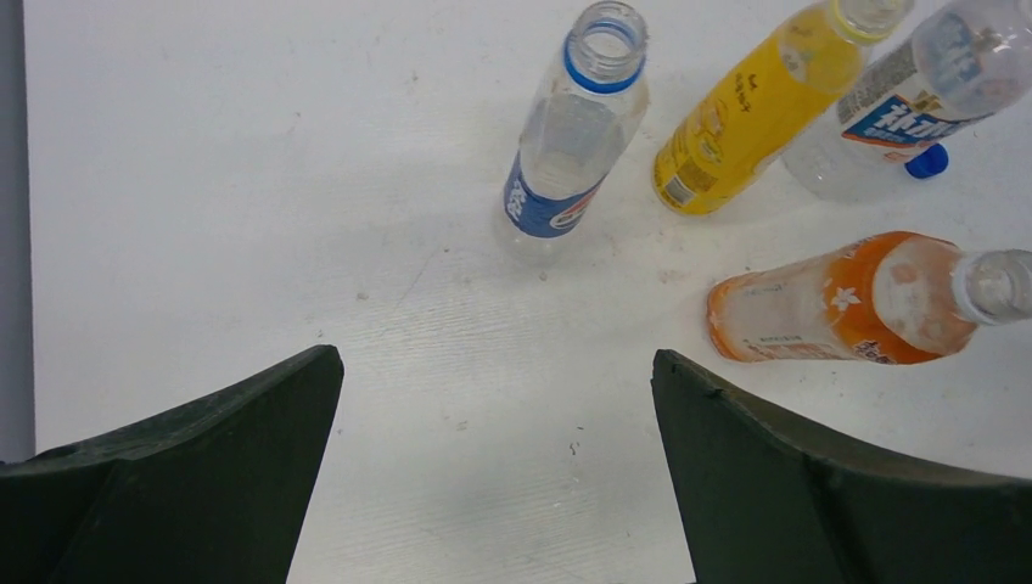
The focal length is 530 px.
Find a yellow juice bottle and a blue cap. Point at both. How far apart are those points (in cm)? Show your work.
Yellow juice bottle: pixel (801, 69), depth ≈ 25.2 cm
Blue cap: pixel (930, 169), depth ≈ 44.3 cm
Offset in the image plane ≈ 21.6 cm
Depth offset = 44.3 - 25.2 = 19.1 cm
Distance = sqrt(offset in the image plane^2 + depth offset^2) = sqrt(21.6^2 + 19.1^2) = 28.8 cm
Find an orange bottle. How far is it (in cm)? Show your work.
Position in the image: (886, 303)
Edges: (870, 237), (870, 360)
Apparent span = 360 - 237 = 123 px
Actual span ≈ 6.0 cm
Depth = focal length * actual span / apparent span = 530 * 6.0 / 123 = 25.9 cm
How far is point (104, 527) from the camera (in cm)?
6.4
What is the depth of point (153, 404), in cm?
36.4
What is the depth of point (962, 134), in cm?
46.3
